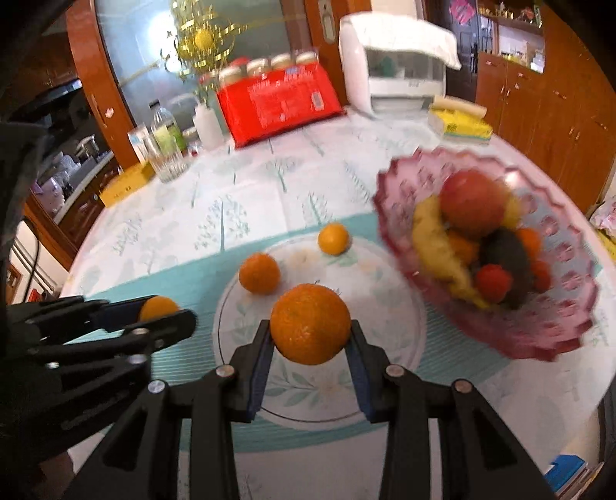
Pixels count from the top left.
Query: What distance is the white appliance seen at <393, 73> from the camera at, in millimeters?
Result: Approx. 390 mm
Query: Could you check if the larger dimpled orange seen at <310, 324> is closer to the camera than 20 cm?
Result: Yes
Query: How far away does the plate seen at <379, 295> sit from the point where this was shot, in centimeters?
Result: Approx. 21.5 cm
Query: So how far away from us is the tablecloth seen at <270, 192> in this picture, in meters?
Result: Approx. 0.344 m
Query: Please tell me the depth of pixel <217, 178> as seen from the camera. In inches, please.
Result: Approx. 16.2 in
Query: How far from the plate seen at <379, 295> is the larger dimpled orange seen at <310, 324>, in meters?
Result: Approx. 0.136 m
